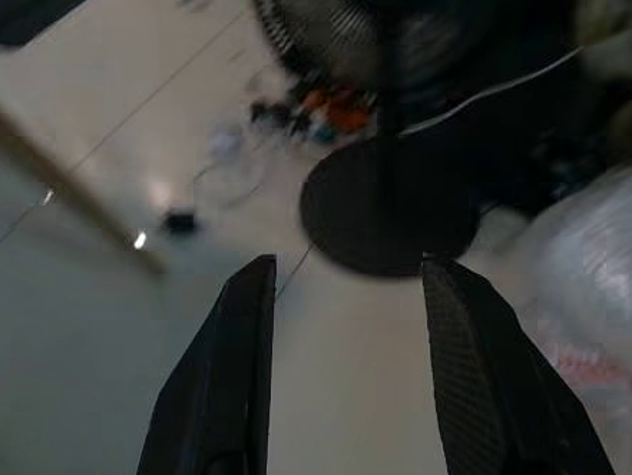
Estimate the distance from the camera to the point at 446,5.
26.9 inches.
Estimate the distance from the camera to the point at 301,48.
29.4 inches.
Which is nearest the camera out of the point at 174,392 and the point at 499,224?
The point at 174,392.
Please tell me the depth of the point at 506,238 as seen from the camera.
37.8 inches.
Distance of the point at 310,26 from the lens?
28.8 inches.
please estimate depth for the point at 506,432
2.8 inches.
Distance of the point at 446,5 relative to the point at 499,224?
16.3 inches.
